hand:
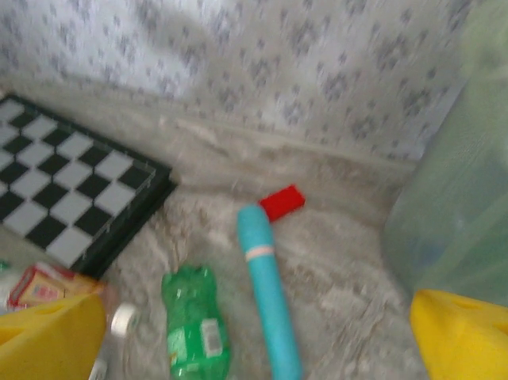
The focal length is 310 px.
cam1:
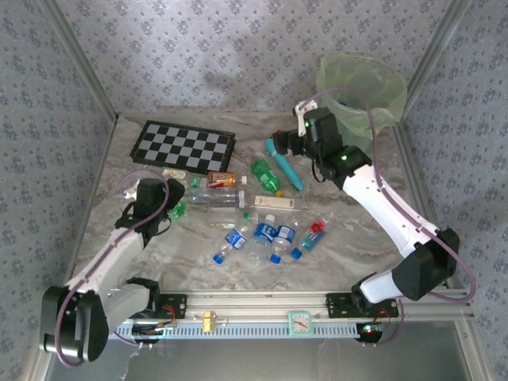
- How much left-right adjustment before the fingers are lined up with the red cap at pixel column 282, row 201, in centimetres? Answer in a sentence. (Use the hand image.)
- The horizontal offset in the image from the tool tip to the red cap at pixel column 282, row 201 is 3.8 centimeters right.
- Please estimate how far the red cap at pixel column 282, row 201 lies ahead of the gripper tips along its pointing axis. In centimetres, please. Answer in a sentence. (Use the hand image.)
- The forward distance from the fingertips along the gripper's pointing direction to the red cap at pixel column 282, row 201 is 31.4 centimeters.
